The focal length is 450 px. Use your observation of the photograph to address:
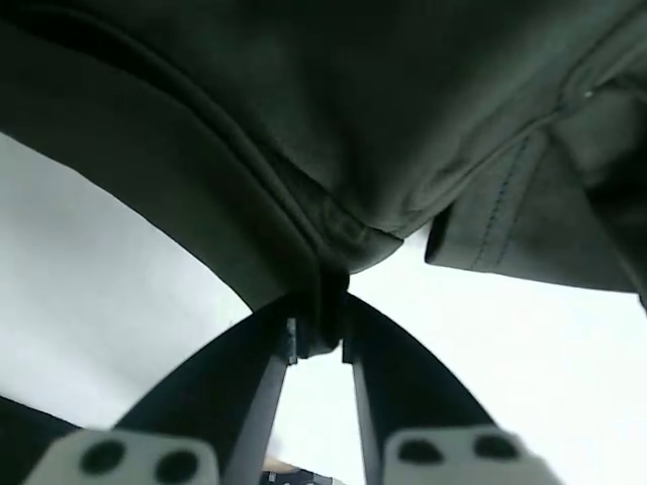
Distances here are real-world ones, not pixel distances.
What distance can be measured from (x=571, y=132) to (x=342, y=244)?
6.3 centimetres

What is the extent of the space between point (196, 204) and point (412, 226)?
0.06 m

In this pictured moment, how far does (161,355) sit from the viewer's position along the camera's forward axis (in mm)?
192

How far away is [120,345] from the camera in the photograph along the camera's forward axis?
0.19 metres

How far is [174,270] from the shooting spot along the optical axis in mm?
157

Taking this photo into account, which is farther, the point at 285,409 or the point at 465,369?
the point at 285,409

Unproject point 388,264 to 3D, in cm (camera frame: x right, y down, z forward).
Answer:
(1.8, 0.7, 14.5)

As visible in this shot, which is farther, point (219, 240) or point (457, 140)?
point (219, 240)

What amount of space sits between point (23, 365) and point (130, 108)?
0.512ft

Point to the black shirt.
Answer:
(334,112)

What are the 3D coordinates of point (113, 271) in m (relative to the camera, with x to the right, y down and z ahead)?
(-0.077, 0.010, 0.161)

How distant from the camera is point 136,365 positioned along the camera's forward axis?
19.9 cm

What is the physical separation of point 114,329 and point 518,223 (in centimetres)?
15.5

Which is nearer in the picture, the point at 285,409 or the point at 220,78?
the point at 220,78

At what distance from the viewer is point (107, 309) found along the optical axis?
0.574 ft

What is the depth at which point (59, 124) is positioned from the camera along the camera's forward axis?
0.402 ft

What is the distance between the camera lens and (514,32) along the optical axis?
91 mm

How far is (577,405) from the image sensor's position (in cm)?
18.6
